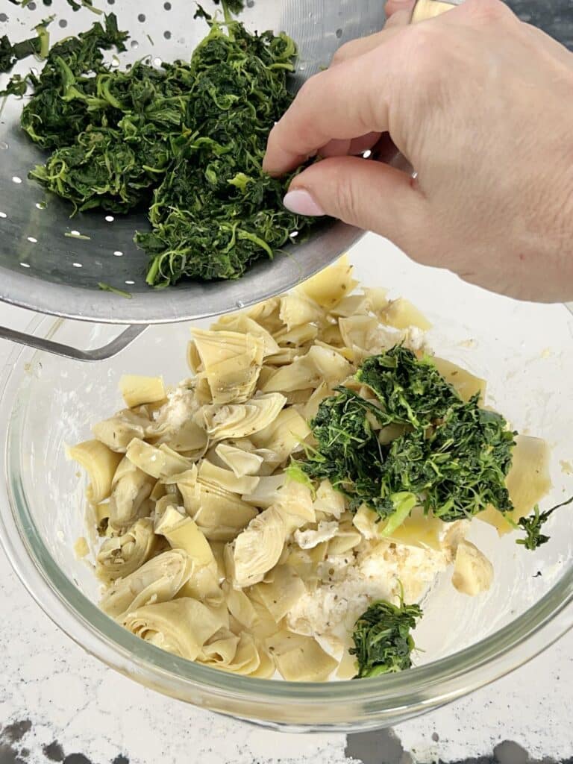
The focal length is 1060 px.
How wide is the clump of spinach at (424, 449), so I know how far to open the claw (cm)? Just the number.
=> 8.6
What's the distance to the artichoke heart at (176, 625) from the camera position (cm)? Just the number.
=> 43.0
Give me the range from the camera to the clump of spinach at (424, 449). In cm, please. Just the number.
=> 44.9
